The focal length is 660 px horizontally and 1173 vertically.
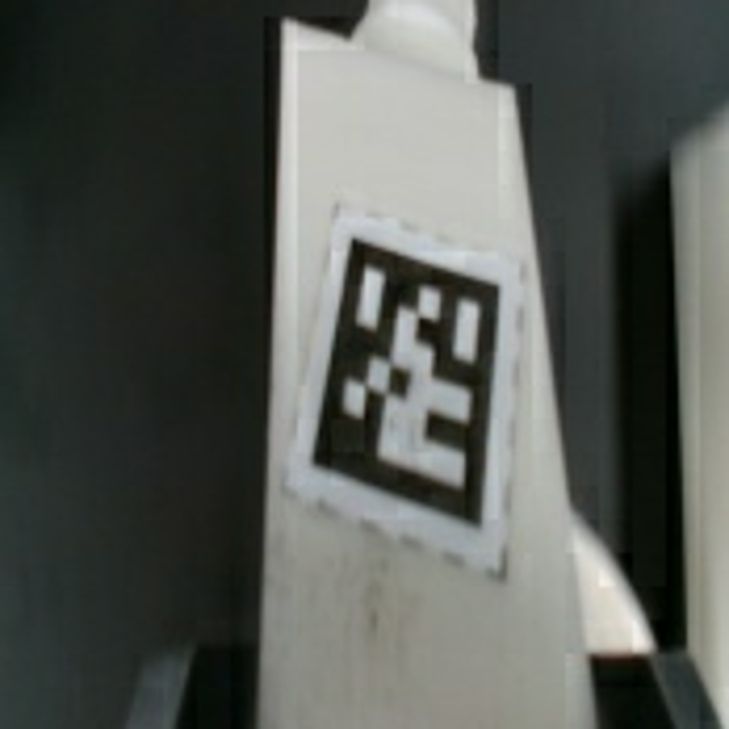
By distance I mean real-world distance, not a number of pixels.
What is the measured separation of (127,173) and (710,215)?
0.493 feet

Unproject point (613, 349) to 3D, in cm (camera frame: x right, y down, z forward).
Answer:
(6.9, -0.2, 18.4)

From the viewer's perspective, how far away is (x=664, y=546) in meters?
0.184

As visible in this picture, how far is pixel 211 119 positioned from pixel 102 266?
0.035m

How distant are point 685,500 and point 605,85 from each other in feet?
0.224

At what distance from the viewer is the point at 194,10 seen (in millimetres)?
176

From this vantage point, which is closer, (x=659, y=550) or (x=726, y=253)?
(x=726, y=253)

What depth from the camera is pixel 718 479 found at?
166 mm

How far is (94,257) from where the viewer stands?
0.567 ft

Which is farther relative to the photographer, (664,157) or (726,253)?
(664,157)

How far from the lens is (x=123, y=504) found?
173mm

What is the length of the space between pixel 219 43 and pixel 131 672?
0.312 feet

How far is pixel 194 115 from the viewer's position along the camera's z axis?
0.175m

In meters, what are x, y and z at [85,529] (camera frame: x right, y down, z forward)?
(-0.072, 0.024, 0.172)

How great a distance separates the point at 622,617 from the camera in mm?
168

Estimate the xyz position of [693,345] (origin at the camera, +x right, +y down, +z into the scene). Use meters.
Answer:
(0.088, -0.003, 0.176)

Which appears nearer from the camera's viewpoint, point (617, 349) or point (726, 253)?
point (726, 253)

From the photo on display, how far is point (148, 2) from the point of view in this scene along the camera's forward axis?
175 millimetres

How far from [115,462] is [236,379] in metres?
0.033

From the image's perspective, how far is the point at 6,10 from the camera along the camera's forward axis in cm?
17.2

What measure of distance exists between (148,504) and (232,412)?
25mm
